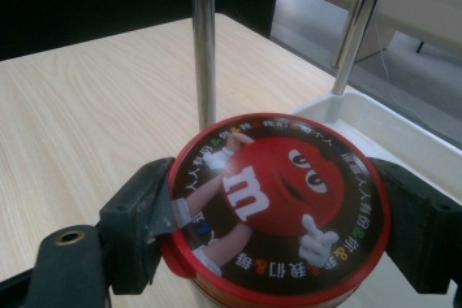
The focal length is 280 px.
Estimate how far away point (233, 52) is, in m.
0.49
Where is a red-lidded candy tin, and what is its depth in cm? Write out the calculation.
Location: (276, 243)
Edges: (173, 211), (388, 211)
Size in the image = 388 - 173 = 215 px
Real size: about 6.0 cm
Distance = focal length * real size / size in the image = 280 * 6.0 / 215 = 7.8 cm
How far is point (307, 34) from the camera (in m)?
2.11
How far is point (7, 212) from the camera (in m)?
0.26
